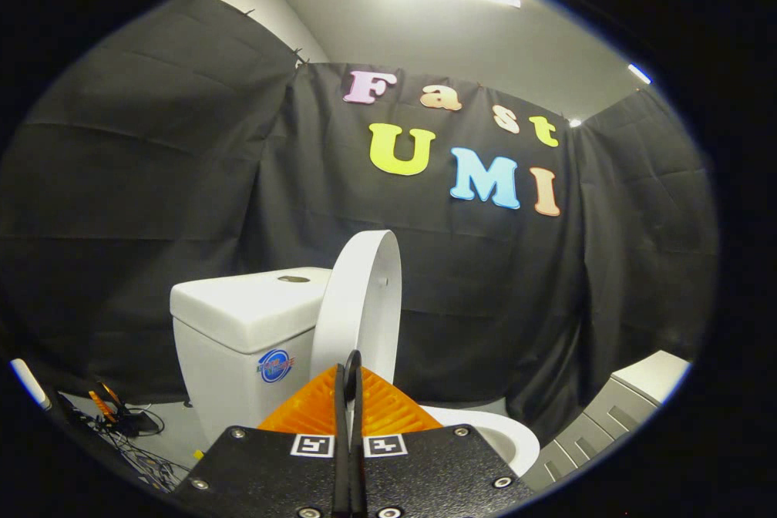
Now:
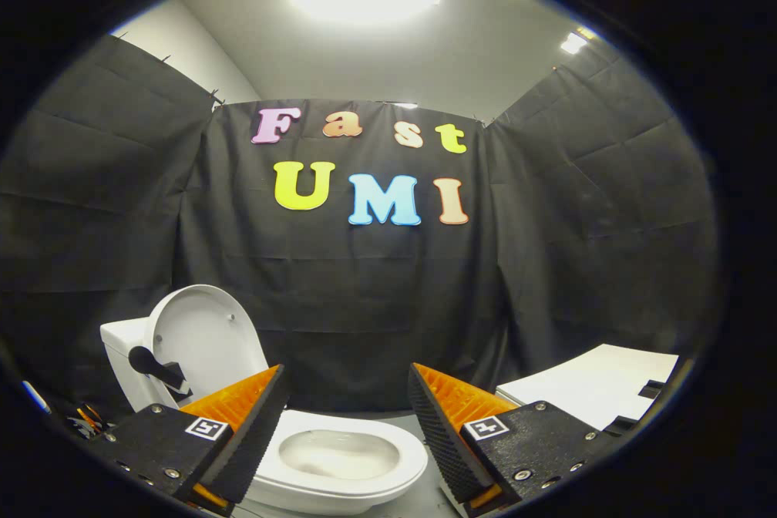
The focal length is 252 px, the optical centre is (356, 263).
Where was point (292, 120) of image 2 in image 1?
[388, 85]
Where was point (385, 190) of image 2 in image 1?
[486, 168]
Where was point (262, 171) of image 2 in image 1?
[356, 129]
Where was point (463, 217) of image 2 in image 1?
[556, 210]
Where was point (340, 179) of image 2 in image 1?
[440, 150]
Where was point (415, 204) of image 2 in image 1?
[515, 188]
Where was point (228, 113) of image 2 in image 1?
[315, 70]
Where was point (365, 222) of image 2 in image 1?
[467, 197]
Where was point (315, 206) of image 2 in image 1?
[414, 173]
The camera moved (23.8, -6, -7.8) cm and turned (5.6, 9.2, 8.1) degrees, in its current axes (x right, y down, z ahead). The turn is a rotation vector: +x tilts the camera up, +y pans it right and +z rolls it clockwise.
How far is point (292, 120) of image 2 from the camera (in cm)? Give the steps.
Same point in image 1: (388, 85)
Lens distortion: too large to triangulate
Estimated depth ≈ 131.2 cm
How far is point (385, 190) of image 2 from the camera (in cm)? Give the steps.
Same point in image 1: (486, 168)
Lens distortion: too large to triangulate
Estimated depth ≈ 125.6 cm
